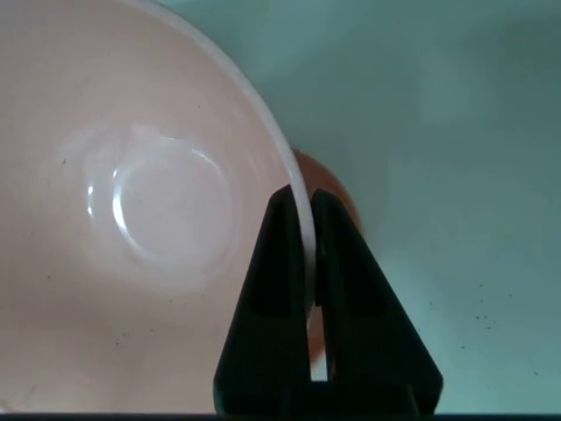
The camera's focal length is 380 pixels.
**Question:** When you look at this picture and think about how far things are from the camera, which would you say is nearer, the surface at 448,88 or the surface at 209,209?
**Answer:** surface at 209,209

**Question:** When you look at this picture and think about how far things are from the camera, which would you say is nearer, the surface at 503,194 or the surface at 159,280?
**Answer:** surface at 159,280

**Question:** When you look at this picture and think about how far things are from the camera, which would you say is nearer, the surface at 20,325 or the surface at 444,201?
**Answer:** surface at 20,325

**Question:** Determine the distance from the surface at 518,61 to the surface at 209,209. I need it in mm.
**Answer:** 206

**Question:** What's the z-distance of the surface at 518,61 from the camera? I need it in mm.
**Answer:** 224

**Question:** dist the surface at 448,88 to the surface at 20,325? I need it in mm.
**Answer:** 254

